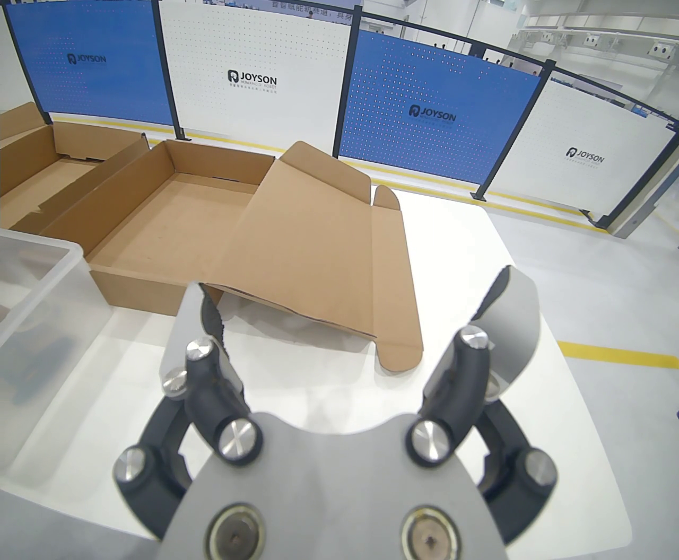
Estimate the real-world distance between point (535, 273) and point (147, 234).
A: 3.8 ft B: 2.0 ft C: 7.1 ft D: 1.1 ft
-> C
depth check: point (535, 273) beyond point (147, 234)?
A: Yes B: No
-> A
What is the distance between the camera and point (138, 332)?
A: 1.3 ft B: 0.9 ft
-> B
